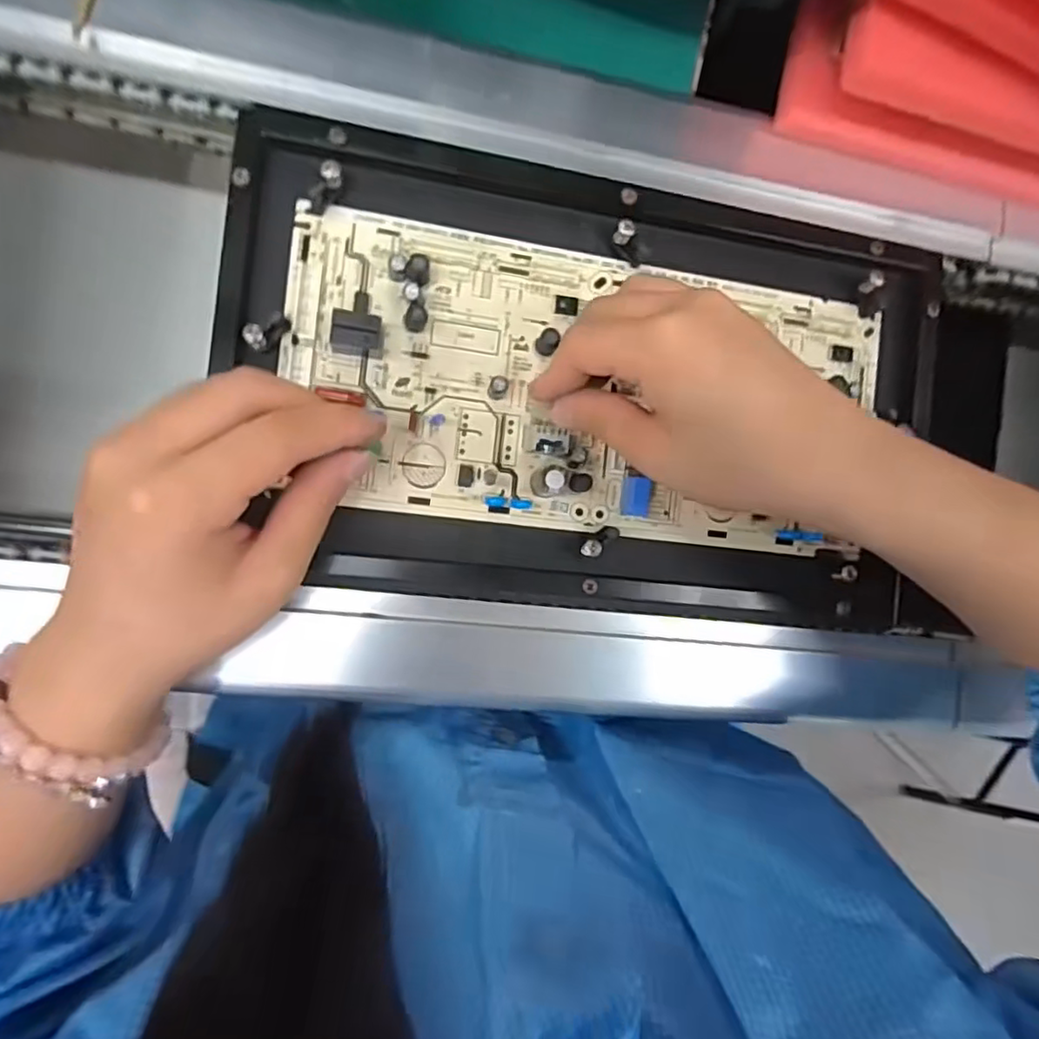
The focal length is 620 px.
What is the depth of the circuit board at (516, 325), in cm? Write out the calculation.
Opposite edges: (282, 314), (875, 390)
True size ~ 27.7 cm
Apparent size = sqrt((875 - 282)**2 + (390 - 314)**2) = 598 px
Depth = focal length * true size / apparent size = 620 * 27.7 / 598 = 28.7 cm
